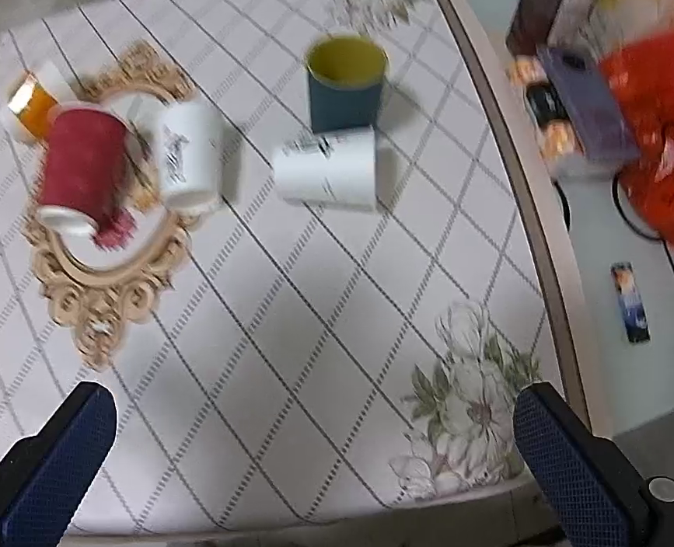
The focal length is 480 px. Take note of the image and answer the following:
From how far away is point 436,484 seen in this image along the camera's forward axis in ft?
1.197

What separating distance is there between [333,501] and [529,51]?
553mm

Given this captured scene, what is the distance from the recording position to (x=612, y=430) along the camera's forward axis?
381 millimetres

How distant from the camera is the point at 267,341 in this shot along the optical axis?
0.409 meters

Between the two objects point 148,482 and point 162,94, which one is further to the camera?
point 162,94

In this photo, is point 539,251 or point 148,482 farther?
point 539,251

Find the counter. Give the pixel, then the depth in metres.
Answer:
(241, 343), 0.408 metres

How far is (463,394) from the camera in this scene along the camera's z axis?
39.5 cm

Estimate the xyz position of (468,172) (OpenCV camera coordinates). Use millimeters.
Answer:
(139, -105, 483)

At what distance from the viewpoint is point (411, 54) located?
550 mm

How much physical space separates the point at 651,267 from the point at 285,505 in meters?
0.444

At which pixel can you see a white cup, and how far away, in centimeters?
(328, 178), 41.0 centimeters

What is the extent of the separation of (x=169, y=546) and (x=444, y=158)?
1.027 meters

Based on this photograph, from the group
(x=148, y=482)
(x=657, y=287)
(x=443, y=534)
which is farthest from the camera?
(x=443, y=534)

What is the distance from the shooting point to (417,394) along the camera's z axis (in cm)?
39.4

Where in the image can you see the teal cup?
(346, 83)

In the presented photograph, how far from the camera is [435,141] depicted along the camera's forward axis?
0.497m

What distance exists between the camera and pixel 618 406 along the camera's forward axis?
0.393 m

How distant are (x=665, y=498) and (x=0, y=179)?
24.96 inches

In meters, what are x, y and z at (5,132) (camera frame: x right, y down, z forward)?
(-0.431, -0.179, 0.495)
